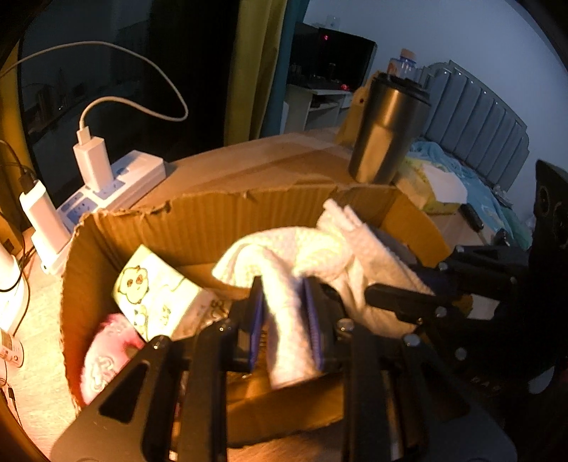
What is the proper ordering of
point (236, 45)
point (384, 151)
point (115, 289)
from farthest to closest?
point (236, 45), point (384, 151), point (115, 289)

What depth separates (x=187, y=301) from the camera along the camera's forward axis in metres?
0.102

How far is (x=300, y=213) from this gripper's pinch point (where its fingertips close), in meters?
0.060

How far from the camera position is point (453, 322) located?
0.081 m

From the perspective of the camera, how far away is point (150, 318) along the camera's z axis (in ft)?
0.318

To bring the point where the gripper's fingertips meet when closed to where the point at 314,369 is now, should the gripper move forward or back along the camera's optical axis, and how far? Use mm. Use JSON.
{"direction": "back", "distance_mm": 48}

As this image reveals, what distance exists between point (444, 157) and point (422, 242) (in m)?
1.677

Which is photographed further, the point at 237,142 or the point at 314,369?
the point at 237,142

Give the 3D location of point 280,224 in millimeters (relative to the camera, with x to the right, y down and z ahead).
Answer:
(-1, -4, 167)

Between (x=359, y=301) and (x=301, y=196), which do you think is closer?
(x=359, y=301)

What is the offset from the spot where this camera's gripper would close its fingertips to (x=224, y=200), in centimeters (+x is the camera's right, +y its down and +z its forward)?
(-3.7, -5.4, 0.6)

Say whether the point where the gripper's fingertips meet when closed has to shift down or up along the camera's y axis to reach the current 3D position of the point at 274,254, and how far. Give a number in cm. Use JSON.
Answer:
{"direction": "up", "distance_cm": 2.1}

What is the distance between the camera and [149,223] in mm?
125

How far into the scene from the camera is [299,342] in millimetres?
89

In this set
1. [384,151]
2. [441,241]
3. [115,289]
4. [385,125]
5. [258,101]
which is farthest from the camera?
[258,101]

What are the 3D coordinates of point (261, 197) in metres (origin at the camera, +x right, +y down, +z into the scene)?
(-0.014, -0.022, 0.144)

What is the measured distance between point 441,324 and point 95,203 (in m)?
0.300

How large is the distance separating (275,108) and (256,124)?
0.379ft

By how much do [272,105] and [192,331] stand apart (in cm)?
89.5

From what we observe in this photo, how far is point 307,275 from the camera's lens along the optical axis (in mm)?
121

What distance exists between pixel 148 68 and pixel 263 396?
75.7 centimetres

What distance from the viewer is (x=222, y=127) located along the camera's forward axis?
76.0 centimetres

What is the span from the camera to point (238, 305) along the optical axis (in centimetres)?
9.7

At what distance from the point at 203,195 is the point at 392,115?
234 mm

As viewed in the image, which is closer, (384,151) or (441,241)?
(441,241)

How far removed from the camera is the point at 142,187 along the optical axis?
0.211 meters

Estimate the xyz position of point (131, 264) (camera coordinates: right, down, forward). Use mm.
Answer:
(-101, 23, 119)
